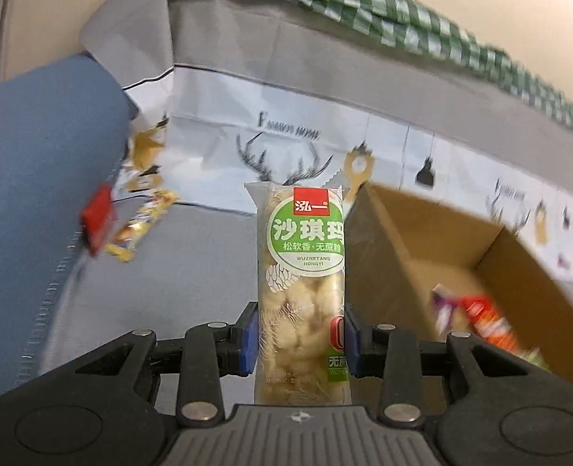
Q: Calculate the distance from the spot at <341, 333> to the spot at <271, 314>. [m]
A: 0.028 metres
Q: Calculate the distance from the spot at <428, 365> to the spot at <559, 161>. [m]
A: 1.102 metres
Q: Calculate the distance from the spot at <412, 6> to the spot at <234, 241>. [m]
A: 0.605 metres
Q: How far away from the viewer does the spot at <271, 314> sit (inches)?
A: 5.2 inches
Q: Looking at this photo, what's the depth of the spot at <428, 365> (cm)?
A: 8.9 centimetres
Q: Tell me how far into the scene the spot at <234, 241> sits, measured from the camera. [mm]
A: 442 millimetres
